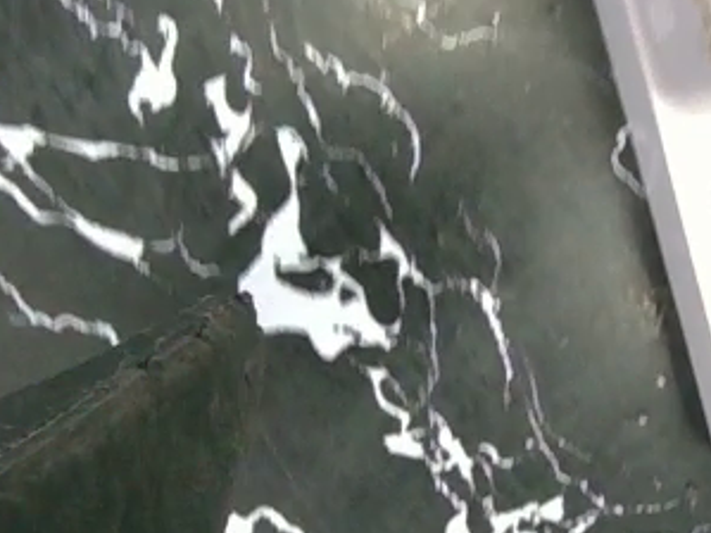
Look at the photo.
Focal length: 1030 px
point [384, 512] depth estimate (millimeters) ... 273
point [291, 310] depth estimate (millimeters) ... 264
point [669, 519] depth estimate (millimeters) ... 270
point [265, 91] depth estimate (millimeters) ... 255
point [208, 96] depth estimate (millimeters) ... 256
